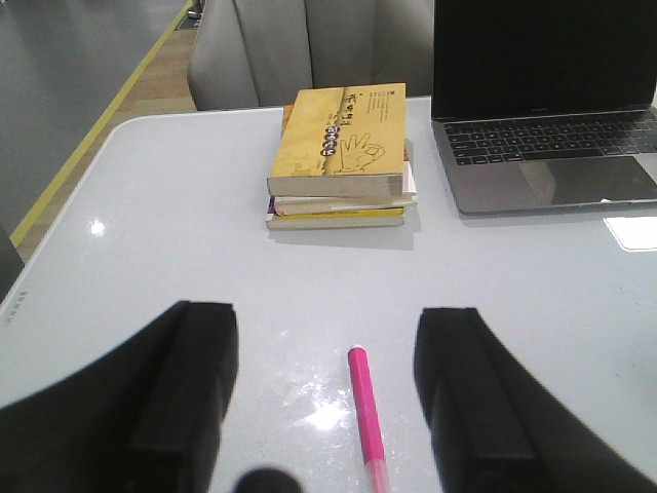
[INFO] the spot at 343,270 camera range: 20 in
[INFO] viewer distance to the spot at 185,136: 29 in
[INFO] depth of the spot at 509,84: 27 in
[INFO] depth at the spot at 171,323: 4 in
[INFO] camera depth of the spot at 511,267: 19 in
